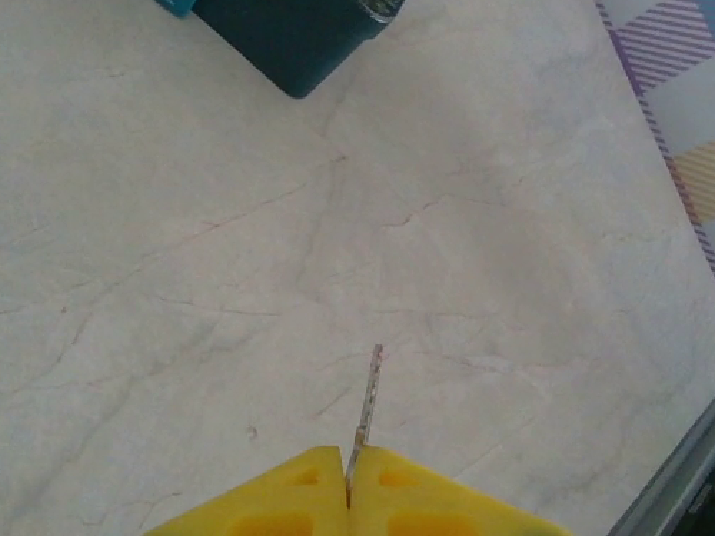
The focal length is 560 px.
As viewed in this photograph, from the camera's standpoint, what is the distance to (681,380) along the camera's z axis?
0.500 m

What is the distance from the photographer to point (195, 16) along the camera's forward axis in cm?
28.6

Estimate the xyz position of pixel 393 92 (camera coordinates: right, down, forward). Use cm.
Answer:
(2.4, -11.6, 36.9)

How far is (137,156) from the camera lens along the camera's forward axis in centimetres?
24.3

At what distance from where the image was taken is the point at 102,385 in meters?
0.207

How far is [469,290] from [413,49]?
177 mm

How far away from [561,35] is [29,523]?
590 mm

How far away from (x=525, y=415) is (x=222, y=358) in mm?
206

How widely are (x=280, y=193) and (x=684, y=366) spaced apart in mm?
425

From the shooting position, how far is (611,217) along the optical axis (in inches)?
20.14

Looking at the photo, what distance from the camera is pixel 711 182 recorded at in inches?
26.65

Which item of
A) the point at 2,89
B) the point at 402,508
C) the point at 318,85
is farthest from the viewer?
the point at 318,85

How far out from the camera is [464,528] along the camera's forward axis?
0.070 m

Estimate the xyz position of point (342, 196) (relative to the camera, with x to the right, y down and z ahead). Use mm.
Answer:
(-9, -40, 312)

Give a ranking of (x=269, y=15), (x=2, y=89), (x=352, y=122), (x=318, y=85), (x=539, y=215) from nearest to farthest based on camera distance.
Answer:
(x=2, y=89)
(x=269, y=15)
(x=318, y=85)
(x=352, y=122)
(x=539, y=215)

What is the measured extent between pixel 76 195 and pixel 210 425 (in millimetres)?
108

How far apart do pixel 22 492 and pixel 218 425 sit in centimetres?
7.3

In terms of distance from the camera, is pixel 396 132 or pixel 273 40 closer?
pixel 273 40

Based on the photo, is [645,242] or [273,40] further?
[645,242]

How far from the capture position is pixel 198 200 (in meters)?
0.255

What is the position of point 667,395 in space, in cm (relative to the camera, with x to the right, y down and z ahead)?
(26.2, 10.8, 47.8)

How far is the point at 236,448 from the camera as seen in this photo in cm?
23.2

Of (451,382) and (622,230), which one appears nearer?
(451,382)
